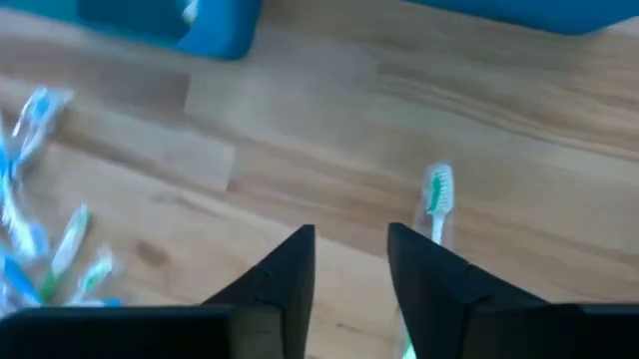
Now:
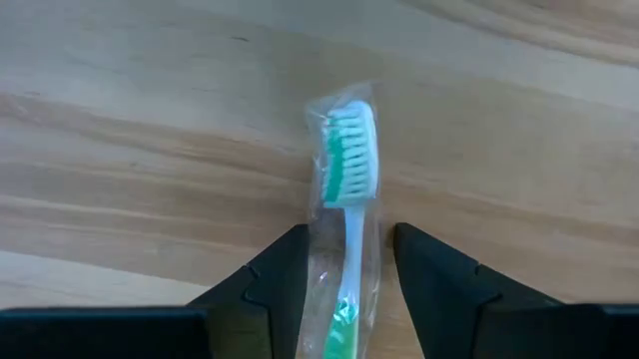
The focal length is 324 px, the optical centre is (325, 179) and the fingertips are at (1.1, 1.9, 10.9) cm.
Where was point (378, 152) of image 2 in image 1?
[454, 189]
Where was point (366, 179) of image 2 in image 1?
[447, 201]
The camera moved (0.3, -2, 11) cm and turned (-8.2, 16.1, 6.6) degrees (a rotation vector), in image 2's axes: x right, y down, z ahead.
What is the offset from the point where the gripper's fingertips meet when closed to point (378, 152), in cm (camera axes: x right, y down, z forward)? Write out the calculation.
Match in image 1: (454, 189)
Lens distortion: small
Without the rotation = (454, 189) rotated by (8.2, -16.1, -6.6) degrees = (355, 134)
Parallax in x = 355 − 378 = -23 px
Pixels from centre = 355 − 325 = 30 px
Depth = (focal length × move right − pixels from centre × move ahead) / parallax = (324 × 0.3 − 30 × 11) / (-23) = (97.2 − 330) / (-23) = -232.8 / (-23) = 10.1 cm
Right of the camera = (x − centre x) × depth / focal length = (378 − 325) × 10.1 / 324 = 1.7 cm
Down from the camera = (y − centre y) × depth / focal length = (152 − 179) × 10.1 / 324 = -0.8 cm
From the fingertips = (right, down, depth) − fingertips = (1.7, -0.8, 10.1) − (1.1, 1.9, 10.9) = (0.6, -2.7, -0.8) cm
Between the fingers? no
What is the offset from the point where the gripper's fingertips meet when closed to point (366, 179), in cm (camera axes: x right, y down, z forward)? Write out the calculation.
Match in image 1: (447, 201)
Lens distortion: small, but the point shifts too little to triangulate reliably
Depth ≈ 9.6 cm
Right of the camera = (x − centre x) × depth / focal length = (366 − 325) × 9.6 / 324 = 1.2 cm
Down from the camera = (y − centre y) × depth / focal length = (179 − 179) × 9.6 / 324 = 0.0 cm
From the fingertips = (right, down, depth) − fingertips = (1.2, 0.0, 9.6) − (1.1, 1.9, 10.9) = (0.1, -1.9, -1.3) cm
Between the fingers? no
